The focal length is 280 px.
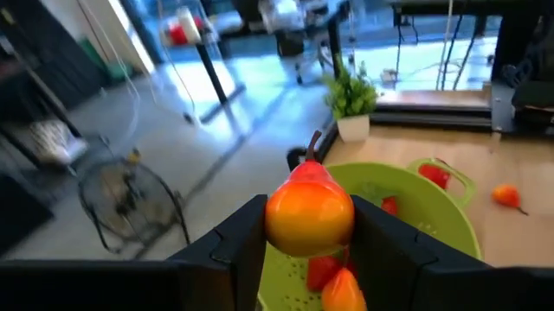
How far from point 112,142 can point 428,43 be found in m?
3.42

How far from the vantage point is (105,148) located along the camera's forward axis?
2.98 metres

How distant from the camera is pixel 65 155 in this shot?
2.76 metres

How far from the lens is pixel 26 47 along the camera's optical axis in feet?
11.06

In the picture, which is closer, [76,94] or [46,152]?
[46,152]

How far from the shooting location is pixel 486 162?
49.7cm

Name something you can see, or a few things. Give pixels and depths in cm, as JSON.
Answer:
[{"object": "orange-yellow fruit", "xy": [309, 212], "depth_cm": 8.5}]

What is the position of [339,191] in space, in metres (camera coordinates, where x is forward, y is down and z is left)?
(0.091, 0.011, -0.020)

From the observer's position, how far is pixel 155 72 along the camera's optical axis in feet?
15.74

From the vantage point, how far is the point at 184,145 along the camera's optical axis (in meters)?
2.59

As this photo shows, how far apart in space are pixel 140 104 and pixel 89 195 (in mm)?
2496

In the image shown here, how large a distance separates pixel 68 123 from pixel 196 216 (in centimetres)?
214.6

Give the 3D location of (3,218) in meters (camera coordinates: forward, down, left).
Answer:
(2.021, 0.441, 2.011)

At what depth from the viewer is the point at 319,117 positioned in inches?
94.88

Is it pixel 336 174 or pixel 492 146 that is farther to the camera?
pixel 492 146

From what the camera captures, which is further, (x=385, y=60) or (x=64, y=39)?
(x=64, y=39)

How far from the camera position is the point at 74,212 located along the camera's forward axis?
7.161ft

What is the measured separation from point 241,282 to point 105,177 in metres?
1.72
